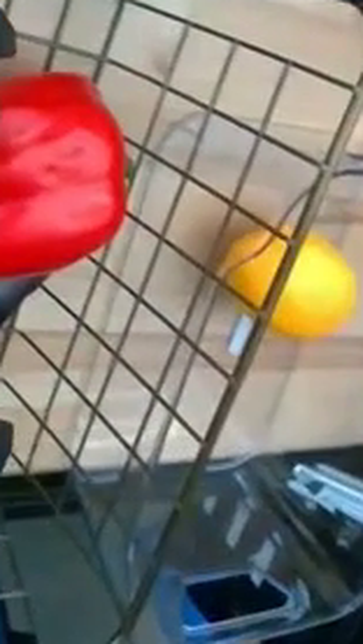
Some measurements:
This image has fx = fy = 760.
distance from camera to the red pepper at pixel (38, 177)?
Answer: 25.9cm.
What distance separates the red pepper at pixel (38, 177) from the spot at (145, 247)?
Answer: 13.9cm.
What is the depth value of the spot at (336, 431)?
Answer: 55.8cm.
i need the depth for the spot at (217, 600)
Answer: 45.2cm.
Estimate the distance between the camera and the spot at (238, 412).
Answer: 49.4cm.
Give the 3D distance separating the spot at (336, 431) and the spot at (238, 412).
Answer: 9.7cm.
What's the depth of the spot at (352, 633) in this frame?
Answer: 70.4cm.
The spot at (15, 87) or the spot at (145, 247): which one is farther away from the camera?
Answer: The spot at (145, 247).
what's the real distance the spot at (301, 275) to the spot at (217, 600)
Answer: 18.8cm.
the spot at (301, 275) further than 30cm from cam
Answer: Yes.
